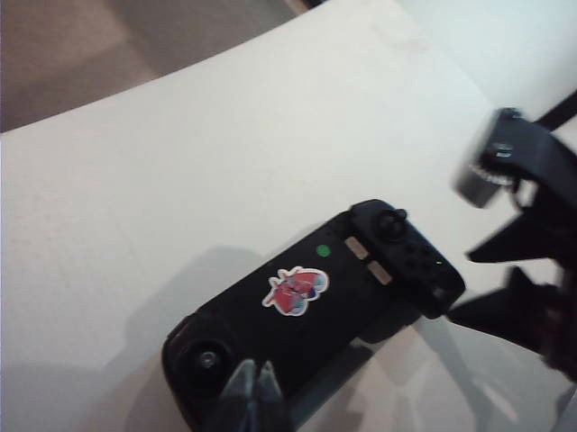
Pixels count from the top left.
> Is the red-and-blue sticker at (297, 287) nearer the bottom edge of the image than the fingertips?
No.
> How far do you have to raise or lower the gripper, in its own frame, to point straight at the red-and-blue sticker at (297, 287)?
Down 11 cm.
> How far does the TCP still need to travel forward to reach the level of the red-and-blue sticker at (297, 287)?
Roughly 17 cm.
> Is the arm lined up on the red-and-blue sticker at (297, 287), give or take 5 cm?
No.
